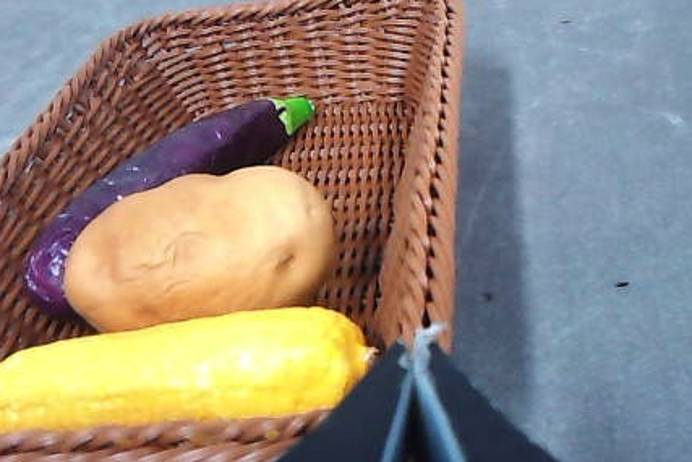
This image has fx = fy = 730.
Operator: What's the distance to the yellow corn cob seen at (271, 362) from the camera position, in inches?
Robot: 8.5 in
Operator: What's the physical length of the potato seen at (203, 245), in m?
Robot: 0.090 m
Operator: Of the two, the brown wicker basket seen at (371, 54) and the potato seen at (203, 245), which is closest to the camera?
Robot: the potato
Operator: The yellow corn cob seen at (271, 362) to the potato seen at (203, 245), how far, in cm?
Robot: 5.0 cm
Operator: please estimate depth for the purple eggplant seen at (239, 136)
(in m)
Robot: 0.339 m
